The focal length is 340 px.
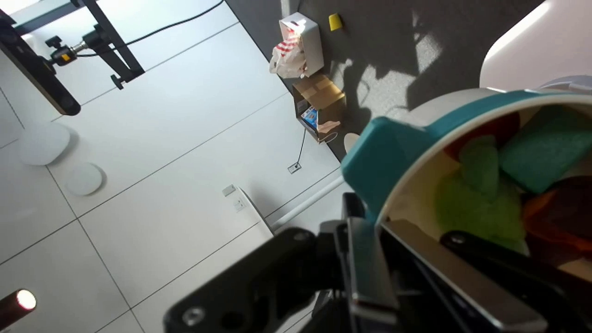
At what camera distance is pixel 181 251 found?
3.09 meters

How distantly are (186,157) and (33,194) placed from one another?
1373 mm

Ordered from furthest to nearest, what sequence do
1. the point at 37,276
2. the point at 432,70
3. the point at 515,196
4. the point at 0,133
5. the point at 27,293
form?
the point at 0,133 > the point at 37,276 > the point at 27,293 > the point at 432,70 > the point at 515,196

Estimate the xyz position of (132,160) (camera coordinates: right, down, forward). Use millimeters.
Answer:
(-1577, -74, 3238)

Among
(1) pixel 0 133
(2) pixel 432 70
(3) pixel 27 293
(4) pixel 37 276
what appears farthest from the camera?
(1) pixel 0 133

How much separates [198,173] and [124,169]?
68.6cm

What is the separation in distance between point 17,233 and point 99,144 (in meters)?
1.02

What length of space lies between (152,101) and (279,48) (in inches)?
63.53

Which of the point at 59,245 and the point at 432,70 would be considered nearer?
the point at 432,70

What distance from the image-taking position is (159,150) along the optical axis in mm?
3291

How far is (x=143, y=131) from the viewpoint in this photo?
331.8cm

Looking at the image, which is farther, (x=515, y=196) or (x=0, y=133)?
(x=0, y=133)

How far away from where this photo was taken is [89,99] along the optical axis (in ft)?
10.99

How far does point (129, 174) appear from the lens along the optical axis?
3.20 m

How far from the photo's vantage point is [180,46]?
11.839 ft

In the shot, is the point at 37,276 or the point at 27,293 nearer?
the point at 27,293

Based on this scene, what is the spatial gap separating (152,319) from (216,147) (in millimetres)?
1633

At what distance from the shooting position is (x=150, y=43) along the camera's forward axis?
11.716 feet

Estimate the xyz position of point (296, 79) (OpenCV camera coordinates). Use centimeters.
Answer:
(-1.1, -78.1, 297.1)

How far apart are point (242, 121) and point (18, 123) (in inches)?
82.57

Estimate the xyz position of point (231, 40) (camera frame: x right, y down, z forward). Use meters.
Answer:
(-0.725, -1.393, 3.704)

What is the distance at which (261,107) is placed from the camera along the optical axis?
354.6 centimetres

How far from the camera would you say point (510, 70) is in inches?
13.46
